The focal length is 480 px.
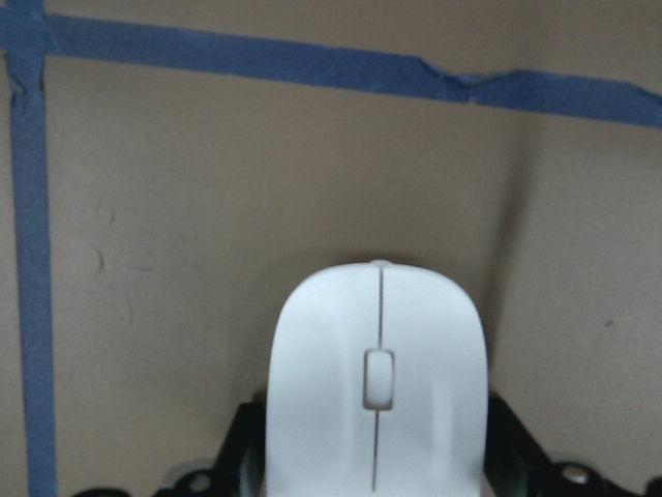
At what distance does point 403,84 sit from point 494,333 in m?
0.075

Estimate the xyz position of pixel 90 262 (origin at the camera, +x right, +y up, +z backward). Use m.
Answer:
(-0.071, -0.004, -0.140)

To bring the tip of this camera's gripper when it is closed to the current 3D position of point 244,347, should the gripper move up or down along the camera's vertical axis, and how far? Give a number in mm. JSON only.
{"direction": "up", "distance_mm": 28}

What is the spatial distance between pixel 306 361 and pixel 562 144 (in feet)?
0.291

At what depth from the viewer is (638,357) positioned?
0.462 ft

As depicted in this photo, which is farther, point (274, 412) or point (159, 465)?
point (159, 465)

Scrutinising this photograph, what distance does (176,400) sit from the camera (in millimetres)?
151

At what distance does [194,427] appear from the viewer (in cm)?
15.3

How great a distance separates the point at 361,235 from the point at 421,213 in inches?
0.69

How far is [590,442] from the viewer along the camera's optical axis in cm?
14.9

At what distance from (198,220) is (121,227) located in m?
0.022

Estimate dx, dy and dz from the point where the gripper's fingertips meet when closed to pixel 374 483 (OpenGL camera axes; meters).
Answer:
(-0.001, -0.005, 0.032)

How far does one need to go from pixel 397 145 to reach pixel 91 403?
12.3 cm

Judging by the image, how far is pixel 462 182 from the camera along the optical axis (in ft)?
0.427

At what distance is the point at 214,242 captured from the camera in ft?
0.450

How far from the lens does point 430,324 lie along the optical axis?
5.02 inches

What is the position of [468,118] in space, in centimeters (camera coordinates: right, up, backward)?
(3.5, 3.4, -12.6)

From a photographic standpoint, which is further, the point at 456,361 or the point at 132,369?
the point at 132,369

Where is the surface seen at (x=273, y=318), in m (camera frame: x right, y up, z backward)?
(-0.018, -0.021, -0.142)

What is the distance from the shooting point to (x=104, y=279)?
14.1 cm

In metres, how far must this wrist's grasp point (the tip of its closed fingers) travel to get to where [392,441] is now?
0.033

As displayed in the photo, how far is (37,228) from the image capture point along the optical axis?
138 millimetres

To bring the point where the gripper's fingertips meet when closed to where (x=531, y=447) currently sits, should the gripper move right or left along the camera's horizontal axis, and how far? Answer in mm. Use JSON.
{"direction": "right", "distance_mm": 38}

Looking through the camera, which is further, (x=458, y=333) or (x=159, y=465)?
(x=159, y=465)

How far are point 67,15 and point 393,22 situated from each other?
0.084 metres
